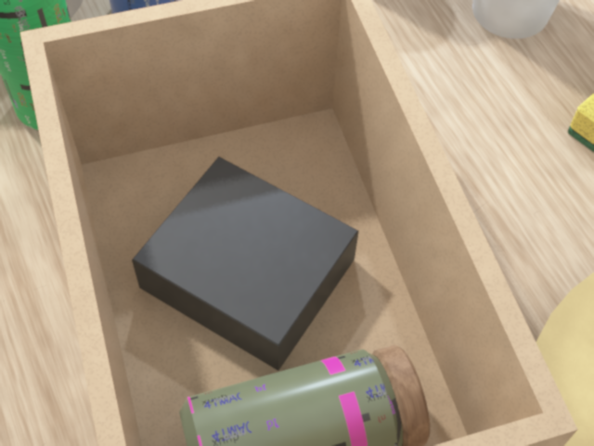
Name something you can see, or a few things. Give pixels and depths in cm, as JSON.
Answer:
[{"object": "jar", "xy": [316, 405], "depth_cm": 44.9}]

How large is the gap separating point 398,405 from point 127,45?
25.6 cm

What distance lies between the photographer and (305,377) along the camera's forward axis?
0.461 meters

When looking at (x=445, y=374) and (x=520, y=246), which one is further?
(x=520, y=246)

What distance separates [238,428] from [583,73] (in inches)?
15.14

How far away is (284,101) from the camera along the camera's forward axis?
60.7 centimetres

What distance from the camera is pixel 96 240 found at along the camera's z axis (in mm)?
558

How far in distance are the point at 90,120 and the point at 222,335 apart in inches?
6.36

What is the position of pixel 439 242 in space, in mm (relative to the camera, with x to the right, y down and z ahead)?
(76, 11, 472)

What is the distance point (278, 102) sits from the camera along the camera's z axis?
0.606 m

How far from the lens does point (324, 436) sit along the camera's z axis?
1.462 feet

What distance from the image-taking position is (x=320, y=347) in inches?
20.91

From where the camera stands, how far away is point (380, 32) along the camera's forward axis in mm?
509

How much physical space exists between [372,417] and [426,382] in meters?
0.080

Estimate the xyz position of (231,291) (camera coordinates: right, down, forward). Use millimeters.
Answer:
(-37, 39, 509)

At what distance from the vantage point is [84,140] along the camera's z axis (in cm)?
57.9

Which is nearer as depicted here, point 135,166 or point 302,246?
point 302,246

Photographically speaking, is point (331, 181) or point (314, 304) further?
point (331, 181)
